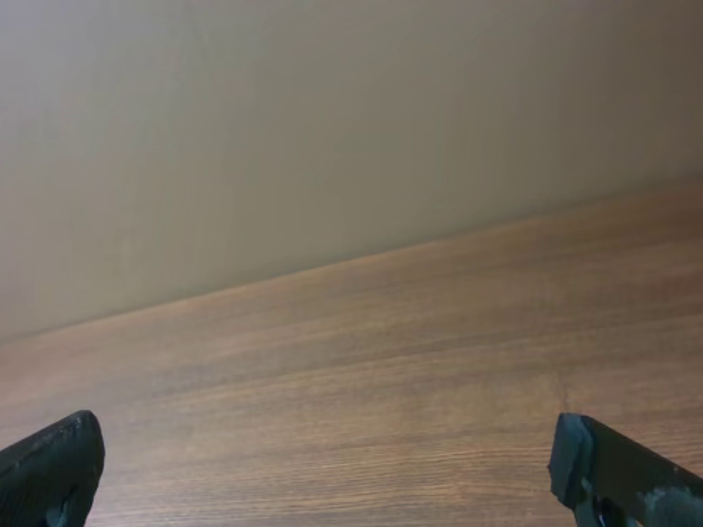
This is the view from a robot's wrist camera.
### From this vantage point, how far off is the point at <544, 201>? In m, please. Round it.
It's 0.60 m away.

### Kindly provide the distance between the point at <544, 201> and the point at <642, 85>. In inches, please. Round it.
Roughly 6 in.

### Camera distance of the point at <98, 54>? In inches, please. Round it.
It's about 22 in away.

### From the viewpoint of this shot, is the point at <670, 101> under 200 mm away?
no

